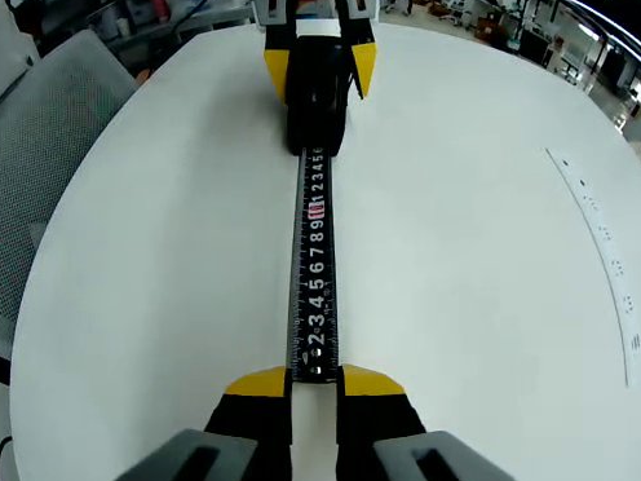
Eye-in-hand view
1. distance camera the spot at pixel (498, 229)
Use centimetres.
18.0
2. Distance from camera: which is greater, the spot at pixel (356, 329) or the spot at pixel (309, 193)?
spot at pixel (309, 193)
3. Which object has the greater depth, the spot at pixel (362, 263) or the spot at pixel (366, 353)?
spot at pixel (362, 263)
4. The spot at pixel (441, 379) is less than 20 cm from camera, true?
yes
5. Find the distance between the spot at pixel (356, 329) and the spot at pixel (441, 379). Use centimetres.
5.9
